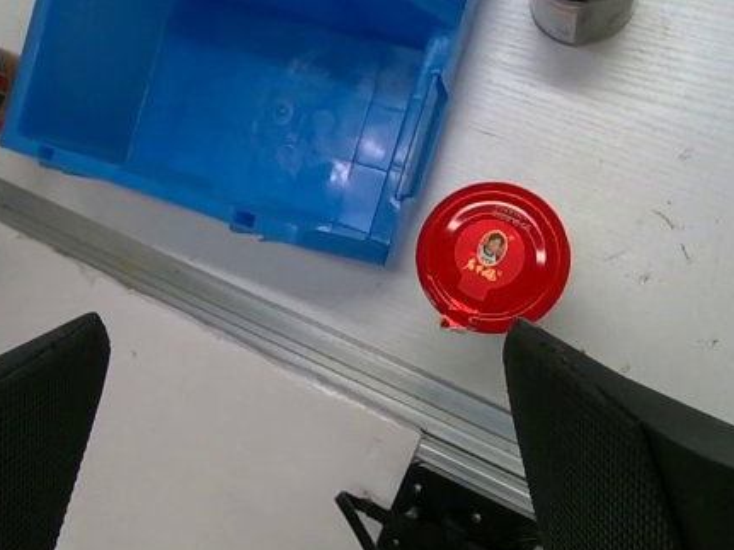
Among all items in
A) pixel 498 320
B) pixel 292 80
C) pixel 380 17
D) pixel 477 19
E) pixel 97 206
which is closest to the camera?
pixel 498 320

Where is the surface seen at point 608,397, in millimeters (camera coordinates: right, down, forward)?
(35, 17, 98)

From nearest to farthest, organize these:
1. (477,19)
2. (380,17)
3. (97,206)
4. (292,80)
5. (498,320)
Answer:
(498,320) → (380,17) → (477,19) → (292,80) → (97,206)

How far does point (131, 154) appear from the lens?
486 mm

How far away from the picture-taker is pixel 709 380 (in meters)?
0.394

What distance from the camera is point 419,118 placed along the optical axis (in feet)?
1.235

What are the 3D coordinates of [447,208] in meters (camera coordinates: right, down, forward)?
(0.035, -0.029, 0.295)

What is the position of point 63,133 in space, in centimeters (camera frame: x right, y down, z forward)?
(-19.6, -9.1, 41.7)

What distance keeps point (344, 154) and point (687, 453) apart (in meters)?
0.385

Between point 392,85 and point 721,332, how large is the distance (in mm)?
247

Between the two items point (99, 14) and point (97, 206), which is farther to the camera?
point (97, 206)

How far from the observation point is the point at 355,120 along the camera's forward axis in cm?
44.2

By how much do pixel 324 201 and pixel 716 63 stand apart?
24.8 cm

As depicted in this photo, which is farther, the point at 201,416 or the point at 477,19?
the point at 201,416

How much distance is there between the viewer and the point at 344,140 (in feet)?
1.457

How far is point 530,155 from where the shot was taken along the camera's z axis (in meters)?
0.416

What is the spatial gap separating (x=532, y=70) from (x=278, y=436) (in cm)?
29.3

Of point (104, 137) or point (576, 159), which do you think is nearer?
point (576, 159)

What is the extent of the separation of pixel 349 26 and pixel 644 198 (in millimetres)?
211

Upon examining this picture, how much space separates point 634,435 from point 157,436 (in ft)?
1.484

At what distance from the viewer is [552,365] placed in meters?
0.117

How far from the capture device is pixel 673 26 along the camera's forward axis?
39.2 centimetres

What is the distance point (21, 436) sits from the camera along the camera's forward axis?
0.107 m
